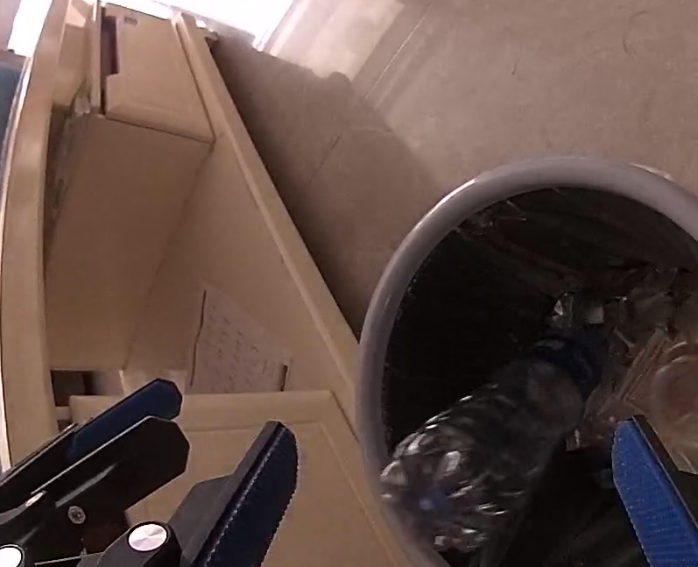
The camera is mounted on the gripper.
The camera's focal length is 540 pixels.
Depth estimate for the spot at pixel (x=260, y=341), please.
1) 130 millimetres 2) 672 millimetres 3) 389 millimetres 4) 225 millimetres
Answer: 2
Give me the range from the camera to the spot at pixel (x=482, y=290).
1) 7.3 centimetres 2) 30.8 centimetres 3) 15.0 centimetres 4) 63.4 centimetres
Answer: 2
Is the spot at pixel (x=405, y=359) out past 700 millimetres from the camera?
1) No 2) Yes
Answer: 1
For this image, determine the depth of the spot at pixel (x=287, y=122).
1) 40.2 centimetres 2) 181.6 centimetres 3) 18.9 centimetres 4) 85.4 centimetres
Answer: 4
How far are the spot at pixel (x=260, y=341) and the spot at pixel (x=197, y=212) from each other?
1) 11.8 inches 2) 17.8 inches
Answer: 1
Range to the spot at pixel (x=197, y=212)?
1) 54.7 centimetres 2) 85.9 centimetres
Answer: 2
